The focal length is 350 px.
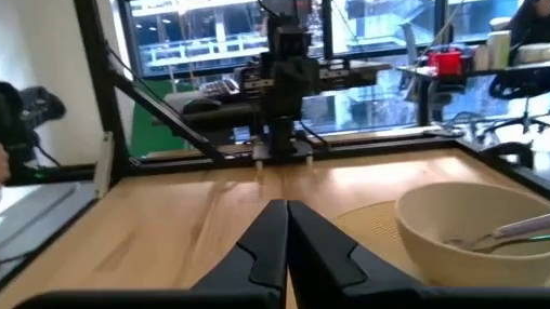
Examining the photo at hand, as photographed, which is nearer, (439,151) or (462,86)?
(439,151)

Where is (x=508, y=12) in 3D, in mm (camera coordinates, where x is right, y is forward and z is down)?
(2076, 3227, -1271)

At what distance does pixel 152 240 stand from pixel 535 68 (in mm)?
2594

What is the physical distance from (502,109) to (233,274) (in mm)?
3706

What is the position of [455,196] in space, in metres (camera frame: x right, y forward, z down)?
(0.206, 0.415, 0.048)

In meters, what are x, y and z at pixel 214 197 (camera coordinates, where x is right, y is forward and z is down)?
(-0.108, 0.625, 0.077)

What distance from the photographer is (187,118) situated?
1054 mm

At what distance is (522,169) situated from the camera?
0.601 m

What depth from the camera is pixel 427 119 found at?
2631 mm

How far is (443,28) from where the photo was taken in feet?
10.560

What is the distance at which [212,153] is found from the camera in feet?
2.516

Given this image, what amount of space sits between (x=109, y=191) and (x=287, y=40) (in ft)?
1.499

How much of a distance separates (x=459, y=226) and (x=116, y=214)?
0.512 m

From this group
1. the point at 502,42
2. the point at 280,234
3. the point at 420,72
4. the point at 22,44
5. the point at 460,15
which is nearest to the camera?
the point at 280,234

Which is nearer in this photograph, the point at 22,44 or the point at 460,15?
the point at 22,44

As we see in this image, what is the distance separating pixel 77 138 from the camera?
132.54 inches

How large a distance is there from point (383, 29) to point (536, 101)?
4.792 feet

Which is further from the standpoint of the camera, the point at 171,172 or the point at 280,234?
the point at 171,172

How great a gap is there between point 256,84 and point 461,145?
0.450 metres

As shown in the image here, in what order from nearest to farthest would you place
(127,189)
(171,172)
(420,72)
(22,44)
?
1. (127,189)
2. (171,172)
3. (420,72)
4. (22,44)

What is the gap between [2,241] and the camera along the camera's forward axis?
1.710 feet

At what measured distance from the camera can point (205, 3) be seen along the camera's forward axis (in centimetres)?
337.1

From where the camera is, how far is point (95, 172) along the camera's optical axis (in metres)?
0.763
